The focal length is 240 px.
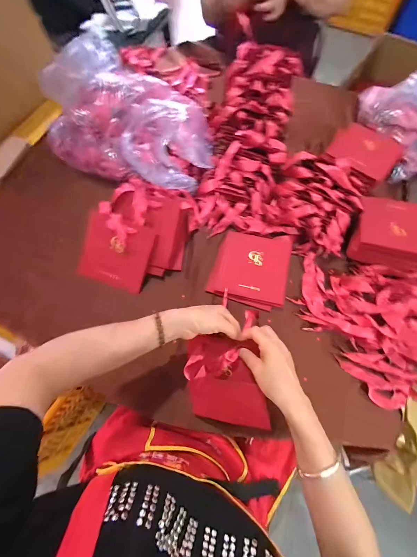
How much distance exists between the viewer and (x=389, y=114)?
616 mm

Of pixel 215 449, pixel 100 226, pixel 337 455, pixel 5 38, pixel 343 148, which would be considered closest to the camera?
pixel 337 455

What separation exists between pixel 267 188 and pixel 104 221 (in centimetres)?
36.1

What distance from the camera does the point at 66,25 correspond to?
1.29m

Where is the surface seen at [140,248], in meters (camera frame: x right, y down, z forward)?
(-0.138, -0.061, 0.486)

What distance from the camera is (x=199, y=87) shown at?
2.547 ft

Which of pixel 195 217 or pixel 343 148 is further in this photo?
pixel 343 148

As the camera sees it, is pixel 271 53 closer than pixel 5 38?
Yes

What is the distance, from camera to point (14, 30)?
111.8 cm

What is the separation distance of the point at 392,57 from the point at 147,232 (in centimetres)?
158.4

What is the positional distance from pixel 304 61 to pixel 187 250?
1.12 m

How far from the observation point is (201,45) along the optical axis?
91.1 centimetres

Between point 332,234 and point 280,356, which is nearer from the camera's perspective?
point 280,356

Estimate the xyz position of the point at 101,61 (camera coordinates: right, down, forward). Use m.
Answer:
(-0.313, -0.631, 0.710)

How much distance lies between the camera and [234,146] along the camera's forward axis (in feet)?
1.70

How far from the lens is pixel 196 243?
1.790 ft

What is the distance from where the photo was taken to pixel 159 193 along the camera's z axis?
0.50m

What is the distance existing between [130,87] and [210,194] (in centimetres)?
29.8

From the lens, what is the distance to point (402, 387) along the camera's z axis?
43.1 cm

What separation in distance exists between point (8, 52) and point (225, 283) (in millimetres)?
1521

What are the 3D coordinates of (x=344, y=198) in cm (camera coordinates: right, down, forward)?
(27.5, -16.2, 48.1)

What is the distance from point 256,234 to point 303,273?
13.5cm

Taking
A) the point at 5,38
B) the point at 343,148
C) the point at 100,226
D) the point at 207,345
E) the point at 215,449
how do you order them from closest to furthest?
the point at 207,345, the point at 215,449, the point at 100,226, the point at 343,148, the point at 5,38
